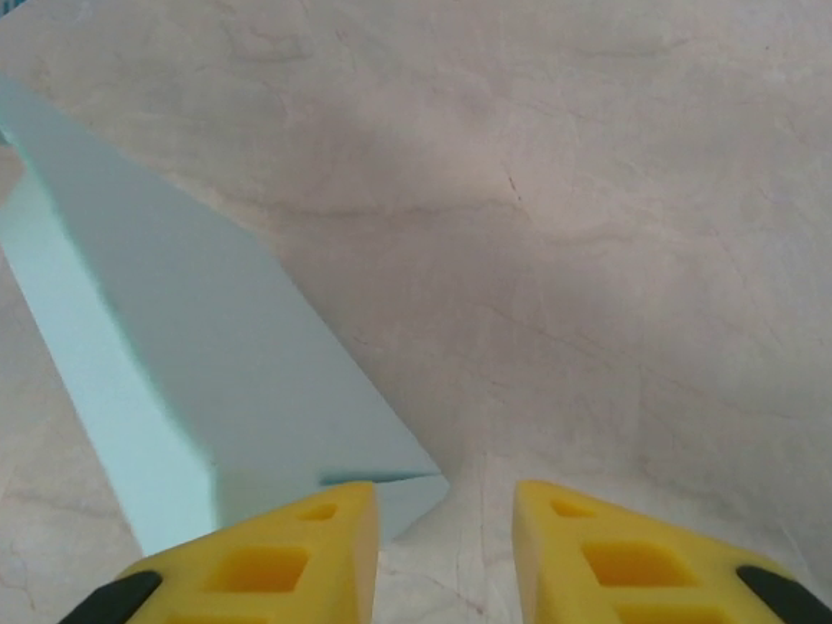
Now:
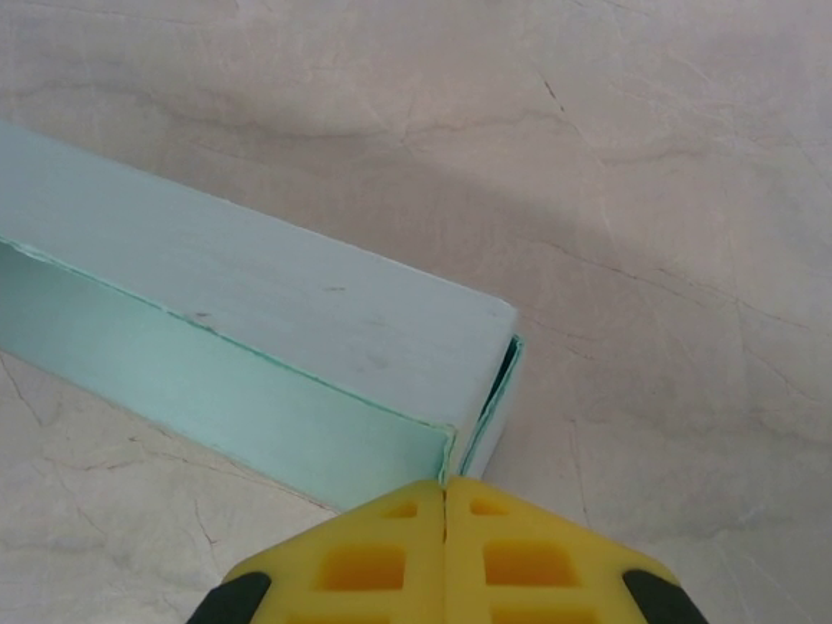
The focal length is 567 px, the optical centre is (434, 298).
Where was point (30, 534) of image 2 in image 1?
[71, 499]
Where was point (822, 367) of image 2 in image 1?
[708, 427]
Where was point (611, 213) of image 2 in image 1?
[545, 285]
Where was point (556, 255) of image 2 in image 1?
[494, 317]
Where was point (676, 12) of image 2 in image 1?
[627, 121]
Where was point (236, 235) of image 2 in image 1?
[197, 278]
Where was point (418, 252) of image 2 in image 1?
[385, 308]
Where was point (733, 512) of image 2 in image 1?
hidden
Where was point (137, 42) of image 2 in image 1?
[210, 140]
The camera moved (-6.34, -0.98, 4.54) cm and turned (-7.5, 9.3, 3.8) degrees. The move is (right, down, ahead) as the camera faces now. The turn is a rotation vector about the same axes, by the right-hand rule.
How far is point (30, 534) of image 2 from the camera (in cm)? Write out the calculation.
In image 1: (71, 499)
Lens distortion: small
With the camera's turn undone = (71, 499) rotated by (7.5, -9.3, -3.8) degrees = (-41, 466)
Disparity in x = -41 − 30 = -71 px
Pixels from centre = -41 − 434 = -475 px
Depth = (focal length × move right − pixels from centre × move ahead) ÷ disparity = (567 × (-6.34) − (-475) × 4.54) ÷ (-71) = (-3594.78 − (-2156.5)) ÷ (-71) = -1438.28 ÷ (-71) = 20.3 cm
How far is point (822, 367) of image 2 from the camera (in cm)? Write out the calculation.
In image 1: (708, 427)
Lens distortion: small
With the camera's turn undone = (708, 427) rotated by (7.5, -9.3, -3.8) degrees = (603, 331)
Disparity in x = 603 − 822 = -219 px
Pixels from centre = 603 − 434 = 169 px
Depth = (focal length × move right − pixels from centre × move ahead) ÷ disparity = (567 × (-6.34) − 169 × 4.54) ÷ (-219) = (-3594.78 − 767.26) ÷ (-219) = -4362.04 ÷ (-219) = 19.9 cm
